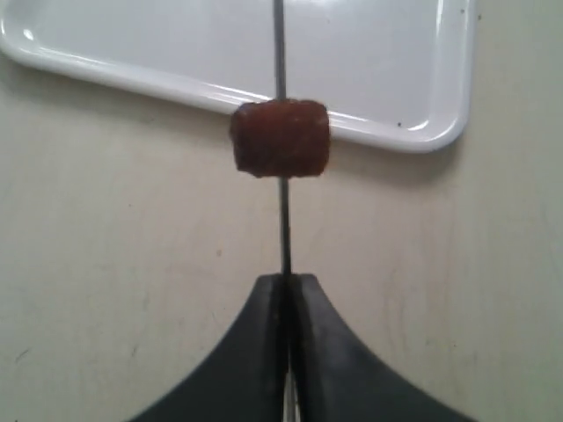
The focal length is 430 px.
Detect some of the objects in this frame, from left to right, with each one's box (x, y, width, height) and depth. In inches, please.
white tray: [0, 0, 476, 152], 9.5 in
brown meat piece: [230, 99, 100, 79], 3.5 in

